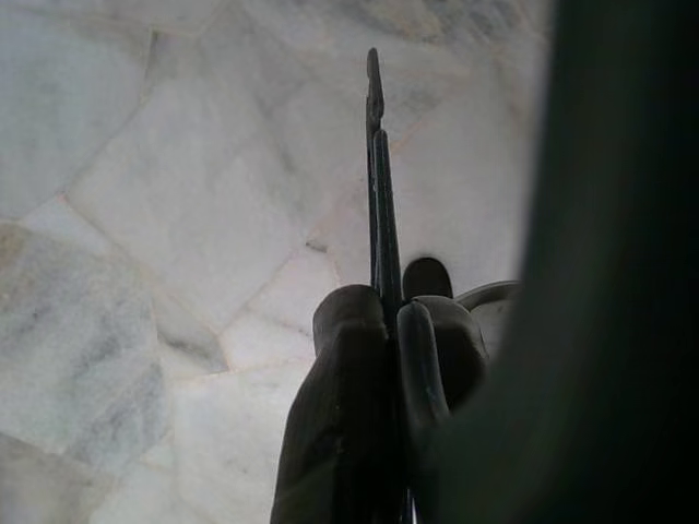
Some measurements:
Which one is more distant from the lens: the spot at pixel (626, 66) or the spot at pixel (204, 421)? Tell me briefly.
The spot at pixel (204, 421), I'd say.
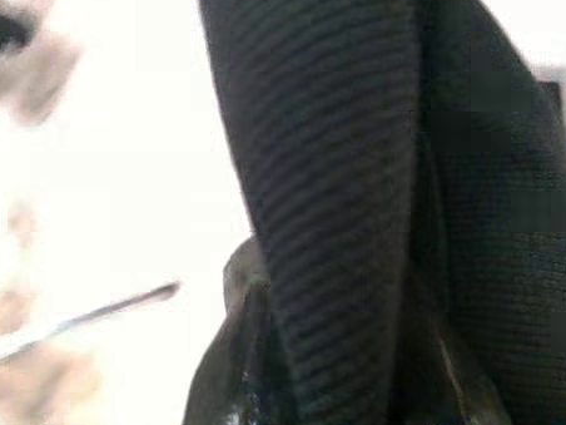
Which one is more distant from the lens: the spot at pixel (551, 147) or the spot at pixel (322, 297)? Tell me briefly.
The spot at pixel (551, 147), I'd say.
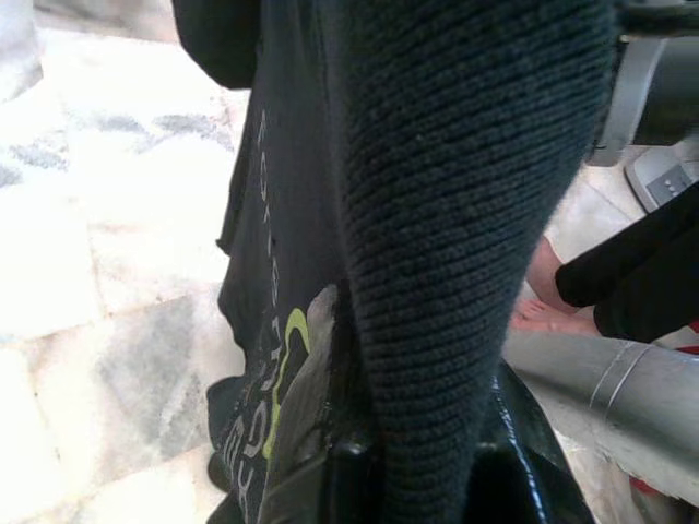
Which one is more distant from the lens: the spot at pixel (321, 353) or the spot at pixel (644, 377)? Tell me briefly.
The spot at pixel (644, 377), I'd say.
